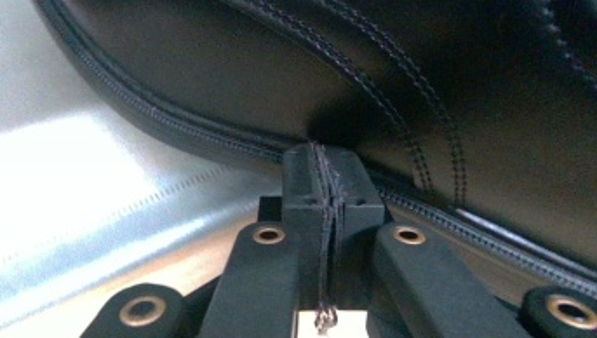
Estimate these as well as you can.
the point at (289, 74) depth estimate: 0.091 m.
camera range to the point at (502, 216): 0.094 m.
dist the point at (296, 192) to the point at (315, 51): 0.032 m.
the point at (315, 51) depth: 0.084 m.
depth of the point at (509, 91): 0.076 m.
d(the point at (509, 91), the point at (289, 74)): 0.047 m.
